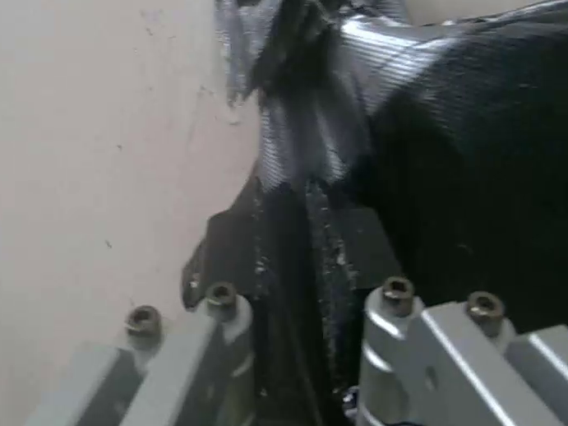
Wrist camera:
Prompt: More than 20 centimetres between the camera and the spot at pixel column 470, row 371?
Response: No

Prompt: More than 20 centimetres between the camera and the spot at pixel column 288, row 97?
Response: No

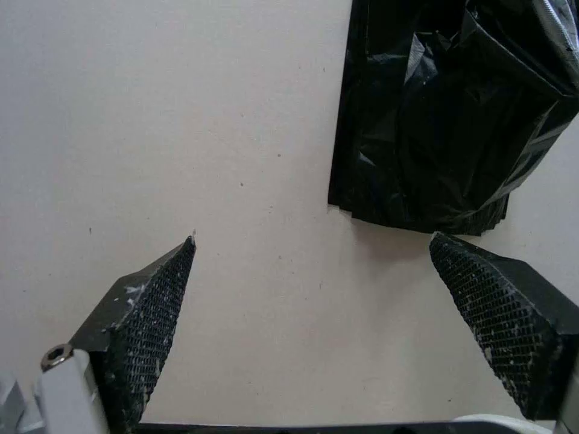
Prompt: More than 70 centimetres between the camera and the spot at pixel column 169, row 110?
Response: No

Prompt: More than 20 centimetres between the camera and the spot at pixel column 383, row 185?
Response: Yes

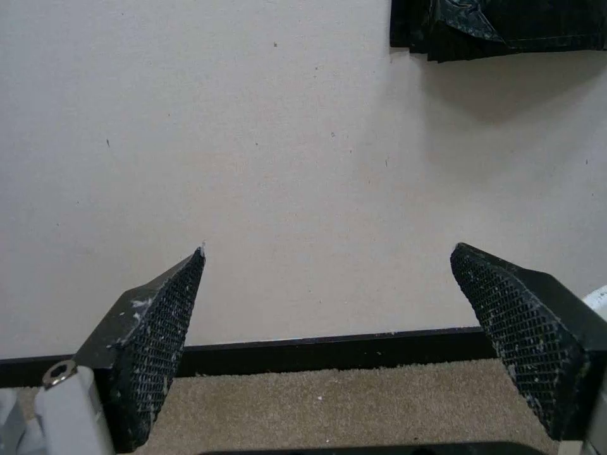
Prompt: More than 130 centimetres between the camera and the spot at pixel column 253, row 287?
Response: No

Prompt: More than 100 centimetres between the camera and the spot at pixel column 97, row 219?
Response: No

